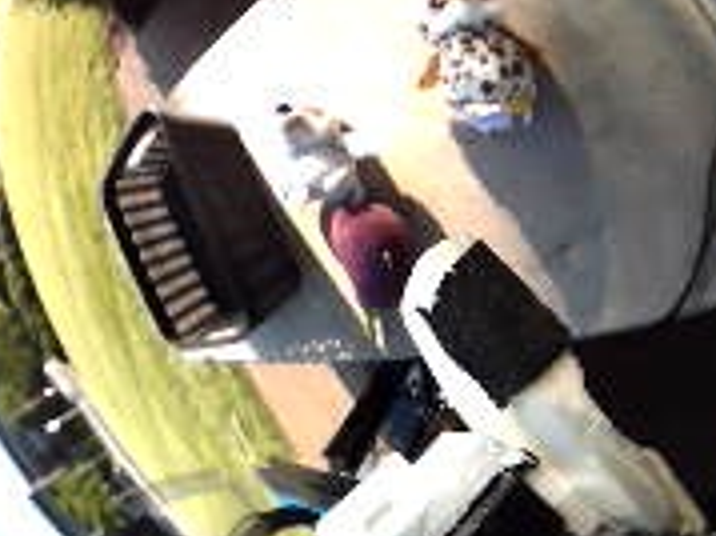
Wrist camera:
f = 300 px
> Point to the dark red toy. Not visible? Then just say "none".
(374,250)
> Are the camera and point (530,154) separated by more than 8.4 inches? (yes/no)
Yes
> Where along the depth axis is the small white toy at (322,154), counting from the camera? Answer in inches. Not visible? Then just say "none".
13.1 inches
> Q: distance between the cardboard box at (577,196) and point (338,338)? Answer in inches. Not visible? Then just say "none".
none
